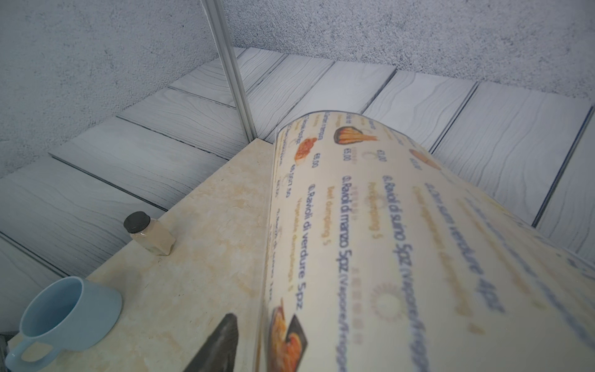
Along the approach vector, what's the offset from the TCP to the light blue cup, in metres? Use a full sentence. The along-axis distance from the fingertips to the light blue cup works out to 0.140 m.
to get to the sheet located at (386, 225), which way does the gripper go and how far on each axis
Use metres. Use a full sentence. To touch the sheet, the robot must shift its gripper 0.035 m to the right, 0.043 m up and 0.005 m forward.
If I wanted my jaws lined up with the light blue cup, how far would I slide sideways, in metres? Use a full sentence. The left/right gap between the gripper fingers and the light blue cup measures 0.344 m to the left.
Figure out whether the small black-capped bottle lies left or right of the hand. Use a full sentence. Relative to the gripper, the small black-capped bottle is on the left.
I'd like the distance from the camera to the small black-capped bottle. Use metres. Use a full sentence. The image puts the small black-capped bottle at a depth of 0.401 m.
